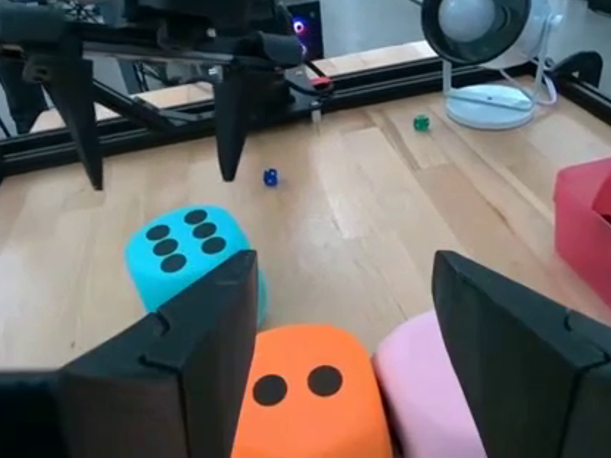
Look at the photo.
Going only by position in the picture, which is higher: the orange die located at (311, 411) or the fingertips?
the fingertips
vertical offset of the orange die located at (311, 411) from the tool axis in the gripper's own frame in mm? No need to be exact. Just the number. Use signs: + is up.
-117
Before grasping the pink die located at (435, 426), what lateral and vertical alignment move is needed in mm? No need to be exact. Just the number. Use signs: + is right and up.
(45, -115)
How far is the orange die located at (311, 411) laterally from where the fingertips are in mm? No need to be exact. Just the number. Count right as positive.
-9
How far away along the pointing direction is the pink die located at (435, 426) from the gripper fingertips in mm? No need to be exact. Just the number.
63
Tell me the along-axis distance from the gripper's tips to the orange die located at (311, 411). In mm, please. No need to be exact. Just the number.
73
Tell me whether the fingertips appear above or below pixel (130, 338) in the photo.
above
